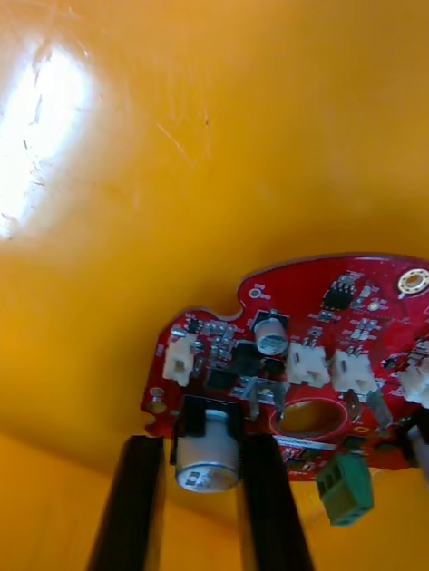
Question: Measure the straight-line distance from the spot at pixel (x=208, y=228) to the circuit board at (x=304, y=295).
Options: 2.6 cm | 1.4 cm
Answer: 2.6 cm

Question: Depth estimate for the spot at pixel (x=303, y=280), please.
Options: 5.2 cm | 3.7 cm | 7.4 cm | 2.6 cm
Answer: 7.4 cm

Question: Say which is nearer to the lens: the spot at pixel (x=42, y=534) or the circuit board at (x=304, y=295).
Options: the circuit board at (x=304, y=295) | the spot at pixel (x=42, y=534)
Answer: the circuit board at (x=304, y=295)

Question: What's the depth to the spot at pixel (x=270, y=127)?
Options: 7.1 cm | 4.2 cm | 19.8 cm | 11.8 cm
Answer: 7.1 cm

